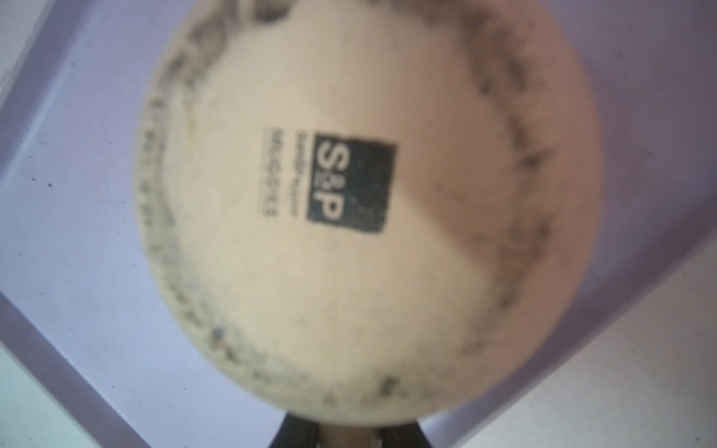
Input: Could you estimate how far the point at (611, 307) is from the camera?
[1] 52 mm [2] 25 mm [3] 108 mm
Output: [3] 108 mm
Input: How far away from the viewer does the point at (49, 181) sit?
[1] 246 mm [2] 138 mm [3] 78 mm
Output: [2] 138 mm
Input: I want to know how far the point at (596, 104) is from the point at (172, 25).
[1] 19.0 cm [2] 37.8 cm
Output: [1] 19.0 cm
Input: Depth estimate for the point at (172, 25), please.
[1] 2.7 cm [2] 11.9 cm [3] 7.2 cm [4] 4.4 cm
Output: [2] 11.9 cm
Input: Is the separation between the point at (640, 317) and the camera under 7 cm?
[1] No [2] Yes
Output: [1] No
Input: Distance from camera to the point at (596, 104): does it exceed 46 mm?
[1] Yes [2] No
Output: [1] Yes
